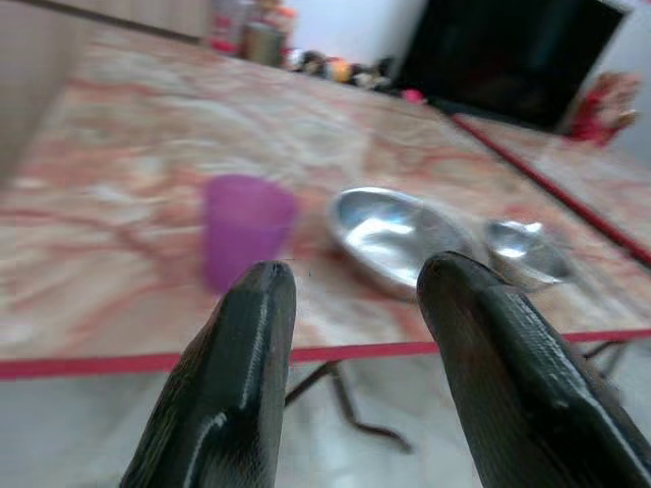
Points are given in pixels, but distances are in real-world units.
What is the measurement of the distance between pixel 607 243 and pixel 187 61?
888 mm

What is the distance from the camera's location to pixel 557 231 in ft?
2.243

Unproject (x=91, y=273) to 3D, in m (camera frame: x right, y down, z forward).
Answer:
(-0.184, 0.022, 0.317)

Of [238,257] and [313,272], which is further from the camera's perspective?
[313,272]

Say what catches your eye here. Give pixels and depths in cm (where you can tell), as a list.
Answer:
- cup [244, 229]
- large bowl [392, 233]: 47.3 cm

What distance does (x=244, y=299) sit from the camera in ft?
0.242

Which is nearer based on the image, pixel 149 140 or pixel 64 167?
pixel 64 167

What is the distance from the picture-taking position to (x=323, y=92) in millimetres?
973

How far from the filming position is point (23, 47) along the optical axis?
3.144 feet

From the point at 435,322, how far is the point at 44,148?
19.27 inches

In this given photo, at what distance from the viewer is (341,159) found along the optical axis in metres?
0.654

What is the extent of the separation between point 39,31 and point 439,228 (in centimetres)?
105.0

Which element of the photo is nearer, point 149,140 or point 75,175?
point 75,175

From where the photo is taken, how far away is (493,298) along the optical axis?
7.3 cm

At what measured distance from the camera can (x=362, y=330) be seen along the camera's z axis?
1.162 feet

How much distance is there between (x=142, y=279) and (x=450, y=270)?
0.968ft

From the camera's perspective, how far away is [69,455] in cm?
85.1

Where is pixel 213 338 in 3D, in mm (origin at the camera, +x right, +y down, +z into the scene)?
(-18, 15, 65)
